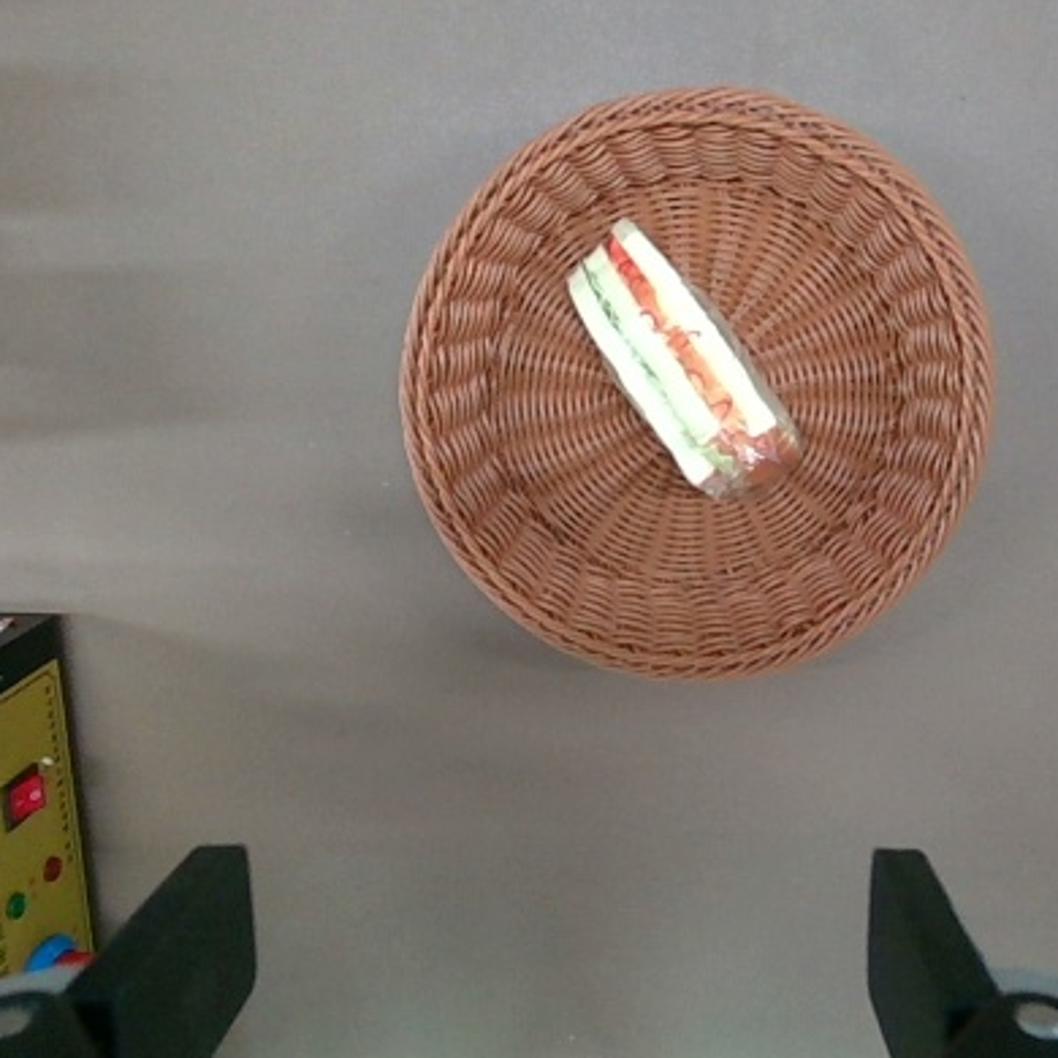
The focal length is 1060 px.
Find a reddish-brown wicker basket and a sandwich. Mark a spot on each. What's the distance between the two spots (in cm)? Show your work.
Reddish-brown wicker basket: at (533, 514), depth ≈ 58.0 cm
Sandwich: at (684, 362), depth ≈ 47.0 cm
Gap in the image plane ≈ 10.4 cm
Depth gap = 58.0 − 47.0 = 11.0 cm
Total distance = √(gap in the image plane² + depth gap²) = √(10.4² + 11.0²) = 15.1 cm
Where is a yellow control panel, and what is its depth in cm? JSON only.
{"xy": [4, 798], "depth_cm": 54.4}
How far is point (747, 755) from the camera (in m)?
0.62
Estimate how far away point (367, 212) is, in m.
0.55
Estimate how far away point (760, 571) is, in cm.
58.1
